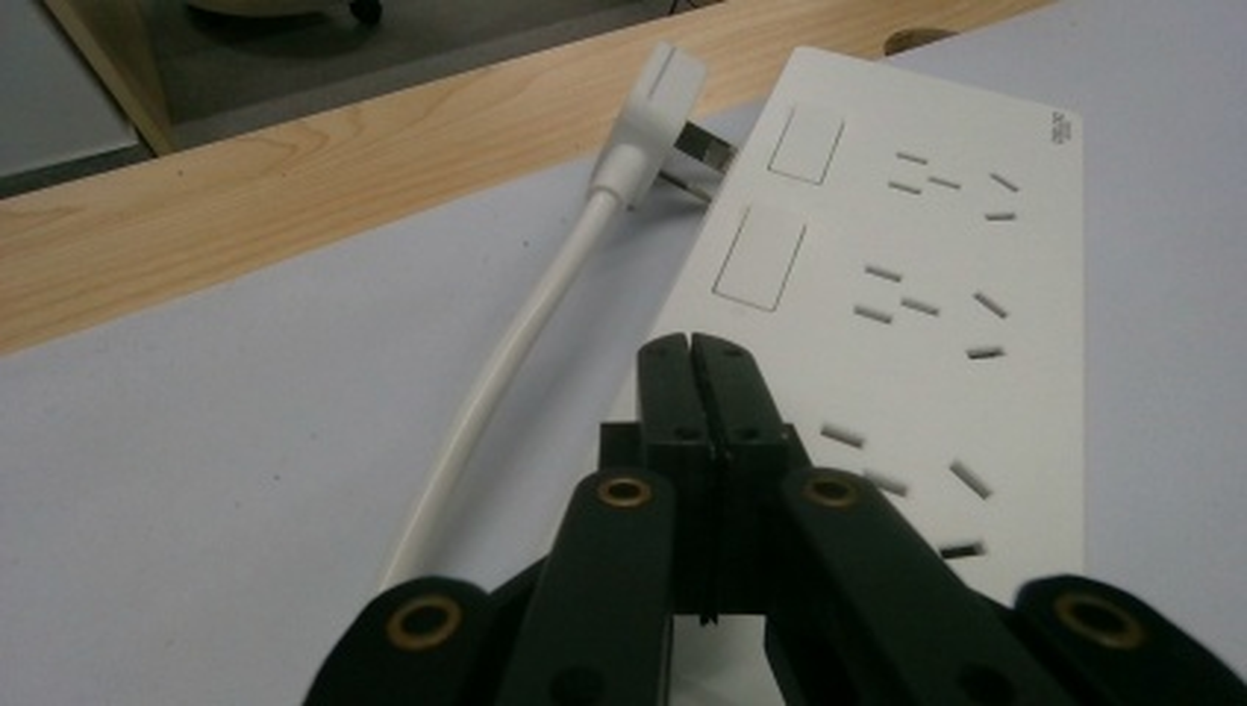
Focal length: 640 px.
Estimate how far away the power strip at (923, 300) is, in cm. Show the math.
Actual size ~ 8.6 cm
Endpoints: (716, 197), (1082, 380)
Size in the image = sqrt((1082 - 716)**2 + (380 - 197)**2) = 409 px
Distance from the camera = focal length * actual size / size in the image = 640 * 8.6 / 409 = 13.5 cm
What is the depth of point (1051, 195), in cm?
15.8
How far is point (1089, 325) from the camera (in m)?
0.167
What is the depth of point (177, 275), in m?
0.200
